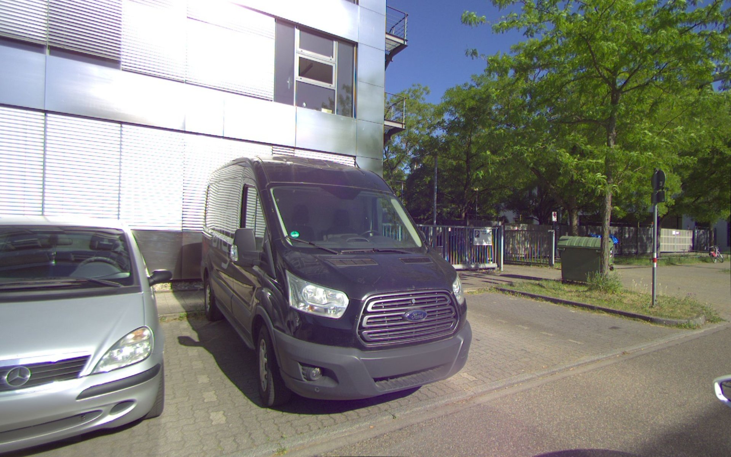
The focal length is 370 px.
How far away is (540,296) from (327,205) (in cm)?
621

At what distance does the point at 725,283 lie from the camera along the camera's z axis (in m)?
12.4

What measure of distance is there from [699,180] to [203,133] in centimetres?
2839

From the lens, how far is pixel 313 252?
3.20 m

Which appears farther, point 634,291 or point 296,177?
point 634,291

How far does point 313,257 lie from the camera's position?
3.18 meters

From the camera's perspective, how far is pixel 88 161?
783 cm

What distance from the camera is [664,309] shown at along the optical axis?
7370 millimetres

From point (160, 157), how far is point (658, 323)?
10562mm

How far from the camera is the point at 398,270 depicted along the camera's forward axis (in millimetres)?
3240

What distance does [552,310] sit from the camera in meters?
7.57

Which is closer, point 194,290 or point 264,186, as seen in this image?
point 264,186

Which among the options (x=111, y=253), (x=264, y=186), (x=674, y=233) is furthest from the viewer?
(x=674, y=233)

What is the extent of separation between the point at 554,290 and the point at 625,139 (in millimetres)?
4312

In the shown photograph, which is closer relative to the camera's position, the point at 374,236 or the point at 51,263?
the point at 374,236

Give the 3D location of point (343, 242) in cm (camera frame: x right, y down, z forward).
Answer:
(-23, 11, 364)

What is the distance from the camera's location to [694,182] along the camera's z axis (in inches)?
887

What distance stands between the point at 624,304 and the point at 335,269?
7424 millimetres

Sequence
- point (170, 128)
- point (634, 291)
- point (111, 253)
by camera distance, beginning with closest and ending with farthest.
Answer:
point (111, 253) → point (170, 128) → point (634, 291)

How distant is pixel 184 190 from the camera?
8759 mm

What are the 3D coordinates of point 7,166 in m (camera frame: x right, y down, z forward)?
(-6.95, -1.19, 7.22)

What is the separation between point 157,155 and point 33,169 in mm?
2194

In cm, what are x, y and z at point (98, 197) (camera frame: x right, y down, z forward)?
(-572, -68, 796)
